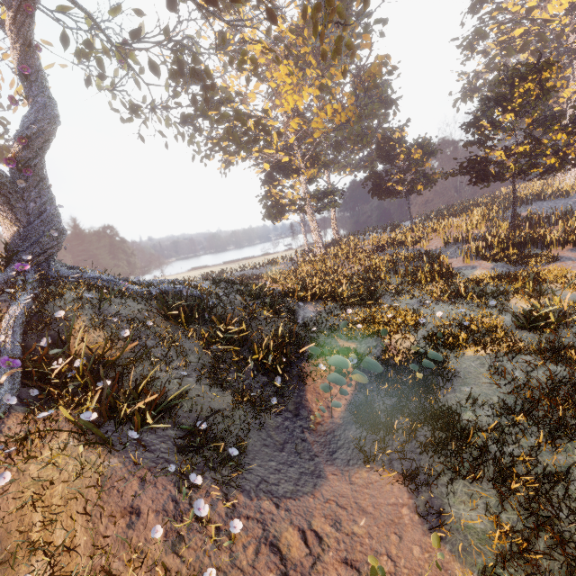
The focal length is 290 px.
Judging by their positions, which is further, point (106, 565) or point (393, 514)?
point (393, 514)

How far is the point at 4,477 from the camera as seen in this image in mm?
4348

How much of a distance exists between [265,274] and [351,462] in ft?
88.3

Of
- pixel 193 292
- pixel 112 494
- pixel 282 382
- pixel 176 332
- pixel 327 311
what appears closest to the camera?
pixel 112 494

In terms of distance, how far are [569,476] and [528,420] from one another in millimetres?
1396

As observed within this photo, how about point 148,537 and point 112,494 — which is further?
point 112,494

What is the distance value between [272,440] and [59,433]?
4500mm

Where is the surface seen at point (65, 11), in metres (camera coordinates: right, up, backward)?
(-12.16, 15.10, -15.72)

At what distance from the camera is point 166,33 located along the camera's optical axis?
1584cm

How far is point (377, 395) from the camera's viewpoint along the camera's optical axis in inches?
335

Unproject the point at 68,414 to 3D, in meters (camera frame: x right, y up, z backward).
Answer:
(-4.02, -2.32, -5.28)

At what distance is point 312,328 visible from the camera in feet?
41.5

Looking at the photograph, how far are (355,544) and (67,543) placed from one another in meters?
4.64

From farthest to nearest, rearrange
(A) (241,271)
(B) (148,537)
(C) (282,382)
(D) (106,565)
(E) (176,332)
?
(A) (241,271), (E) (176,332), (C) (282,382), (B) (148,537), (D) (106,565)

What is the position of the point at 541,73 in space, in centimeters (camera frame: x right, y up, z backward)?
(1605, 1360, -1825)

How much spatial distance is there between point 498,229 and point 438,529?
2823 centimetres

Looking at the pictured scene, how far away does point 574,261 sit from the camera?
1588cm

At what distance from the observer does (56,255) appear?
1123 centimetres

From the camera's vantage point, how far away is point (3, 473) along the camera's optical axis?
4.36 metres

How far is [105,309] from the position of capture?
942 cm

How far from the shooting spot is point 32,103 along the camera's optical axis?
1097 centimetres

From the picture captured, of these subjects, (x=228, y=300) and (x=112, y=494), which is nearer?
(x=112, y=494)

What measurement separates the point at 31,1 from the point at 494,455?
2064 centimetres
